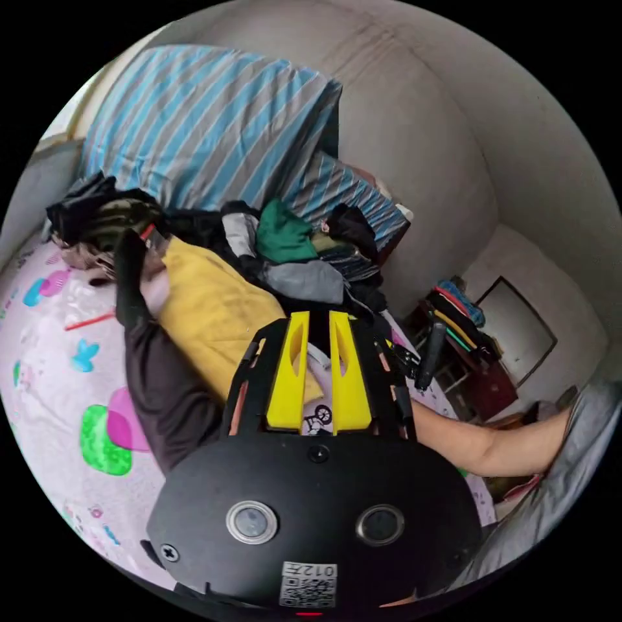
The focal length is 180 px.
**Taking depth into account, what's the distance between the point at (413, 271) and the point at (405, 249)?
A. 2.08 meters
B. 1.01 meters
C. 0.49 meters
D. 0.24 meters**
C. 0.49 meters

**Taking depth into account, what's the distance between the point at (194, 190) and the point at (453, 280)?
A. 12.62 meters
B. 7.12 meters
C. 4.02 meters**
C. 4.02 meters

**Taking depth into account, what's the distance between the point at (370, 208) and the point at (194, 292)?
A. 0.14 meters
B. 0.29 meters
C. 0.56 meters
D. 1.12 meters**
D. 1.12 meters

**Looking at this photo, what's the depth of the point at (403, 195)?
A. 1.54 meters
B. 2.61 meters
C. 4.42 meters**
A. 1.54 meters

